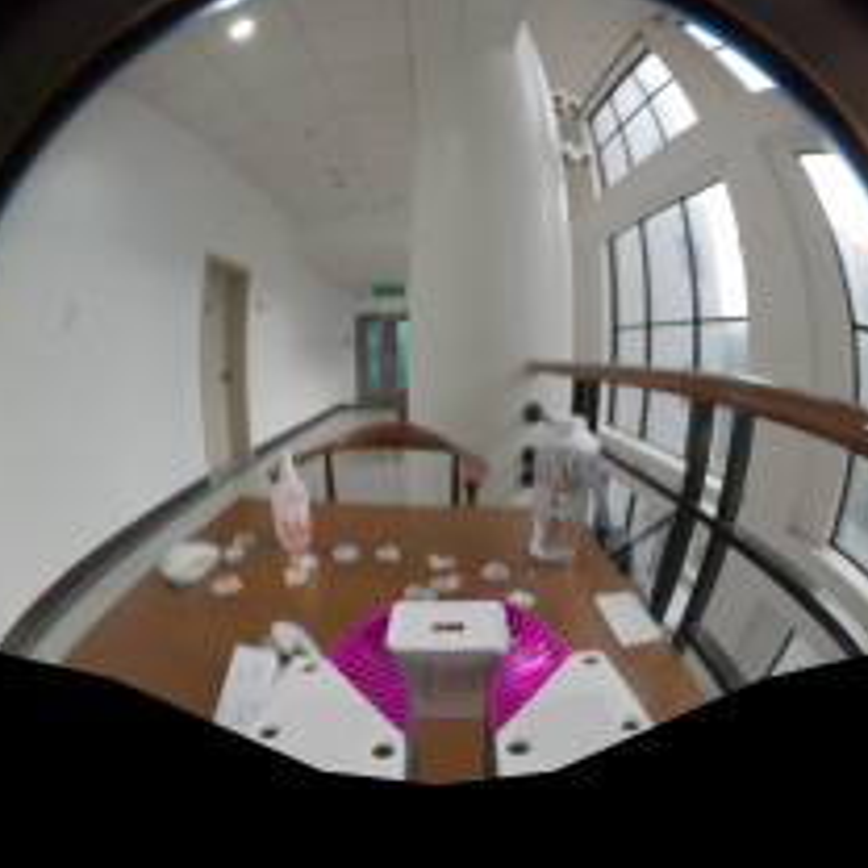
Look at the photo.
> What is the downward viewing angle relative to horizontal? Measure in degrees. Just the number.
11
